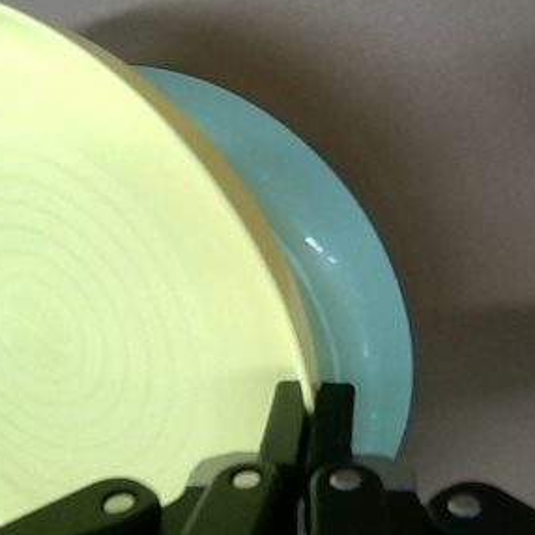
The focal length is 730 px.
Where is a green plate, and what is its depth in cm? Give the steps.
Position in the image: (360, 294)
Endpoints: (222, 89), (408, 413)
Size in the image = sqrt((408 - 222)^2 + (413 - 89)^2) = 374 px
Physical size ≈ 11.3 cm
Depth = focal length * physical size / size in the image = 730 * 11.3 / 374 = 22.1 cm
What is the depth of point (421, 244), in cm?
20.8
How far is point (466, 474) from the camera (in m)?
0.22
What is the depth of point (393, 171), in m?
0.21
